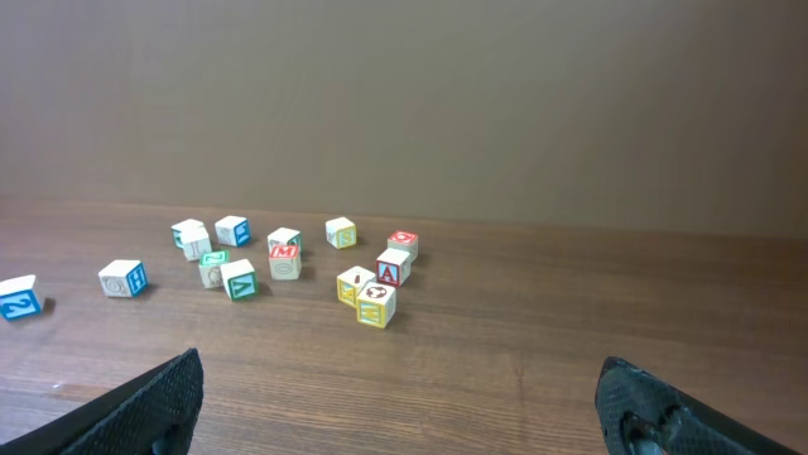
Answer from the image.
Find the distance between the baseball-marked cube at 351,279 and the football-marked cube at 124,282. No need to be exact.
10 in
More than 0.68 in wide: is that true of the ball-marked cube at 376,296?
yes
